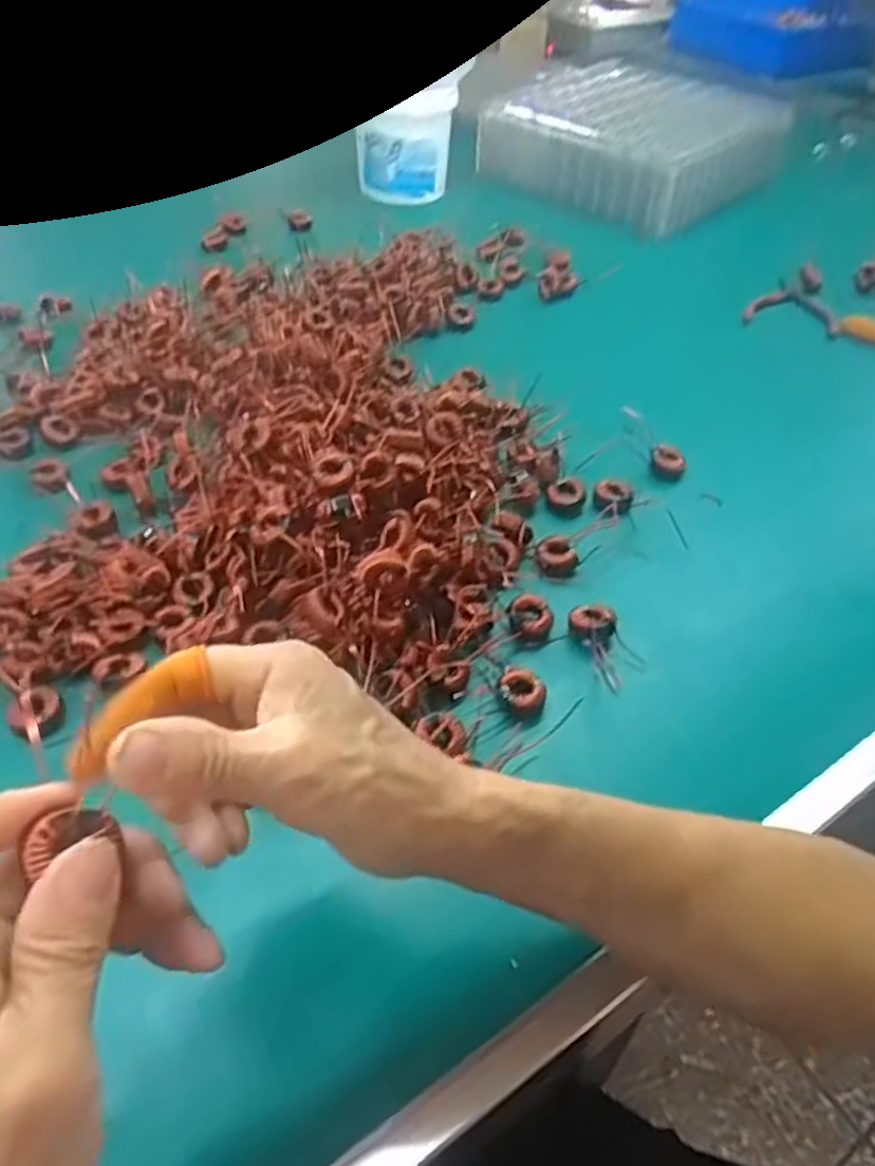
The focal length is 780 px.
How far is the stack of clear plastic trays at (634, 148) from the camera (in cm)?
97.4
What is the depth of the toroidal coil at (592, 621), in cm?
46.4
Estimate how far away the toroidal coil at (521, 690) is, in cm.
43.1
